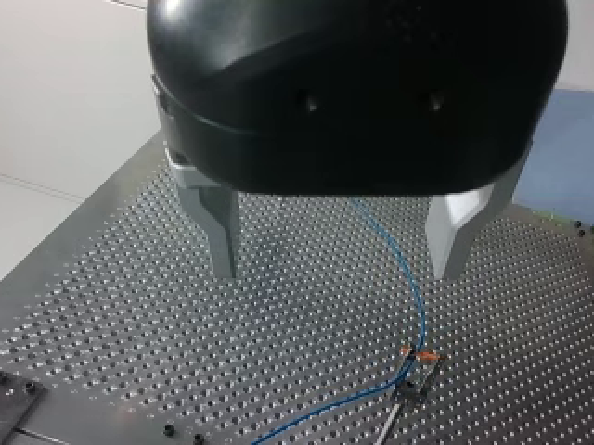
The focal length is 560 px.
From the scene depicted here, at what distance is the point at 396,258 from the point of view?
84.5 centimetres

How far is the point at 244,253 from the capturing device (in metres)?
0.783

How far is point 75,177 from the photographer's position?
1875 millimetres

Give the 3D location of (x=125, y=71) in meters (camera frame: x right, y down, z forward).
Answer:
(-0.489, -0.430, 1.623)

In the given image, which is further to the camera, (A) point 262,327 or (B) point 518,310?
(B) point 518,310

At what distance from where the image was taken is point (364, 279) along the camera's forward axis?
79.1 centimetres

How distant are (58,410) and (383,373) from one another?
0.350 metres

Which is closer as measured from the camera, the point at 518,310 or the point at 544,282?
the point at 518,310

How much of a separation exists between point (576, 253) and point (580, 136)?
44.3cm

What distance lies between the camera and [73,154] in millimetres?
1828

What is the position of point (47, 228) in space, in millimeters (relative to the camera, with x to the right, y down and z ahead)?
(-797, 21, 1802)

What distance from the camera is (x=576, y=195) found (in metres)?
1.182

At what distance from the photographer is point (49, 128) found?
5.887ft

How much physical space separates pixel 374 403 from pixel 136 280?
321mm

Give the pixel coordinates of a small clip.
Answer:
(418, 356)

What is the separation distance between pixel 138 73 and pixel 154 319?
114.1cm

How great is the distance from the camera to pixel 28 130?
1815 millimetres

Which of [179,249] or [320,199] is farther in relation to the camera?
[320,199]
